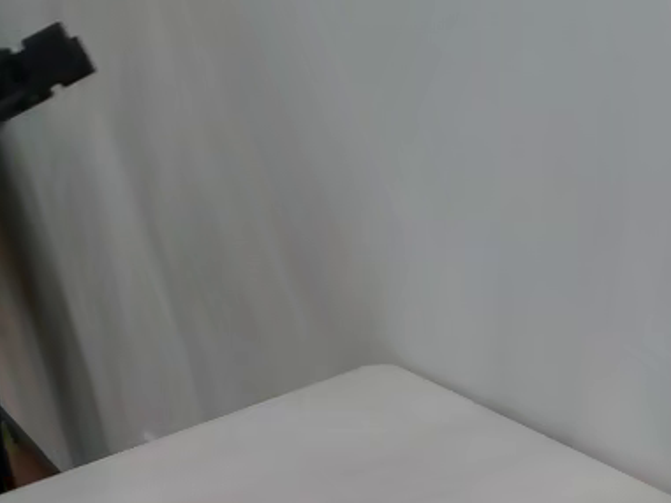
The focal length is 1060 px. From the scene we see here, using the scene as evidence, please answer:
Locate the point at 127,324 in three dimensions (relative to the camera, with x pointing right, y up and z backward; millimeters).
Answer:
(-306, -108, -1582)

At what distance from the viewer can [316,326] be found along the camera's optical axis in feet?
3.37

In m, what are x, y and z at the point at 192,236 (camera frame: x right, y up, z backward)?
(-0.166, 0.017, -1.248)

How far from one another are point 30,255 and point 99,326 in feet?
1.16

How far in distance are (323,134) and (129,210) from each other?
0.58 metres

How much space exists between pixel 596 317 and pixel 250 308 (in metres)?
0.56

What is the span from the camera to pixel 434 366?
2.801 feet

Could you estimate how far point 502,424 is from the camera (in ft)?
2.52

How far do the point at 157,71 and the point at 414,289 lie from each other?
0.49 m

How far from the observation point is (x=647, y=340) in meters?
0.63

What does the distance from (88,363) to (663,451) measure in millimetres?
1360

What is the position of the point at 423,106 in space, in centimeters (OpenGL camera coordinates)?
(6.3, 10.4, -77.1)

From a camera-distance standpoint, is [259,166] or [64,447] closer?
[259,166]

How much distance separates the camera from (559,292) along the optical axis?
0.69 metres

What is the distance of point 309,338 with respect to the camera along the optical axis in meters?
1.05

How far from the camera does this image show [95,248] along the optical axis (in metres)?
1.62

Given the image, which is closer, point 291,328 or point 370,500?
point 370,500

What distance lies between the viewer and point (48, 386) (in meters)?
2.20

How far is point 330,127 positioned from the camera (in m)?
0.90

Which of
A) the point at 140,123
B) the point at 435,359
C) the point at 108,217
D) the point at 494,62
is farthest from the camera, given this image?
the point at 108,217

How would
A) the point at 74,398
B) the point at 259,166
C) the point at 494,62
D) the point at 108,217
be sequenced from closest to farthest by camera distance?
the point at 494,62 → the point at 259,166 → the point at 108,217 → the point at 74,398

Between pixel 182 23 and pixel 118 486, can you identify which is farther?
pixel 182 23
